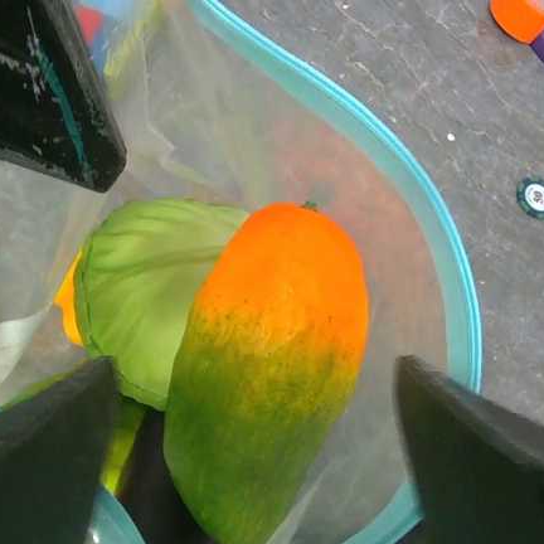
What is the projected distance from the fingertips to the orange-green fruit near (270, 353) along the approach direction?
Around 0.9 cm to go.
